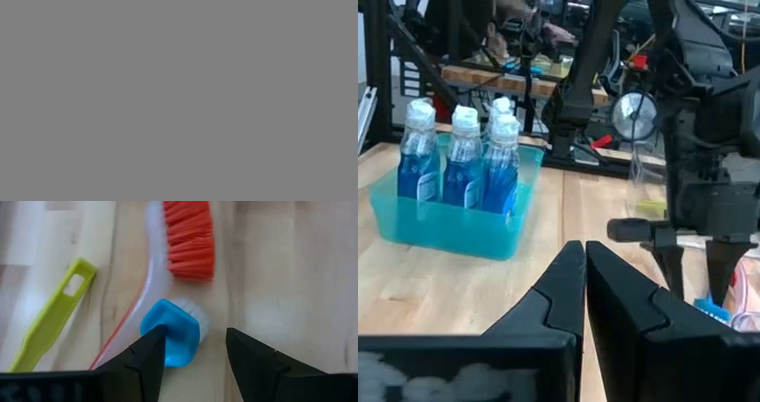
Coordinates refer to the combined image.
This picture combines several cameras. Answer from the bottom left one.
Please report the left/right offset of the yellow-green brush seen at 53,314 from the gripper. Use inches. 4.3 in left
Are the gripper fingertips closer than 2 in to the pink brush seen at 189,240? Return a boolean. false
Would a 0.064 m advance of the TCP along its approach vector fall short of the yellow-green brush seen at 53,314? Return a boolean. false
